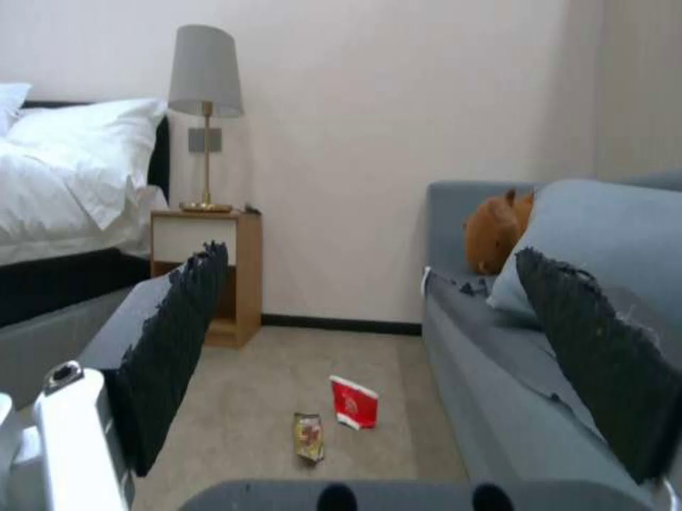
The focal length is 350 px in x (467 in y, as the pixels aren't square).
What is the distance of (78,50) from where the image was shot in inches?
72.43

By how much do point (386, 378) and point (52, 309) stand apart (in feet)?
3.73

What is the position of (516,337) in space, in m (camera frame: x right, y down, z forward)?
(0.305, 0.106, 0.612)

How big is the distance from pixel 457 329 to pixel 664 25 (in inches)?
49.15

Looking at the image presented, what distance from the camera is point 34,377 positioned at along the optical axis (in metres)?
1.02

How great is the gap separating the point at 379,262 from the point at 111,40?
65.52 inches

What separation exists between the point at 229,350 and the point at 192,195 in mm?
723

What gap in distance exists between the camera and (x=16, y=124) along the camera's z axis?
1673 millimetres

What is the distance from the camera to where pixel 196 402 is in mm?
1077

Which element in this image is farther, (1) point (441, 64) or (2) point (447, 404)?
(1) point (441, 64)

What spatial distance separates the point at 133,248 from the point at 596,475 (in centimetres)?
157.9

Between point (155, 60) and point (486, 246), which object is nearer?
point (486, 246)

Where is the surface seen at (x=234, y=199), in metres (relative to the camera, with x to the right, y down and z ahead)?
(-0.570, -0.229, 1.816)

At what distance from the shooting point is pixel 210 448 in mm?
872

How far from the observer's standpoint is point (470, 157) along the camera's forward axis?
66.15 inches

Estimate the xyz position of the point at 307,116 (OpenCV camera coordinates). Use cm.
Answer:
(-17.9, -54.0, 175.5)

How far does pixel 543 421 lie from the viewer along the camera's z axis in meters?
0.42

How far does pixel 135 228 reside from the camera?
1.38m

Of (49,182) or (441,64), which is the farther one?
(441,64)

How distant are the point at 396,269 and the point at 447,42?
2.810 feet

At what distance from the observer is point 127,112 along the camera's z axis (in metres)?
1.65
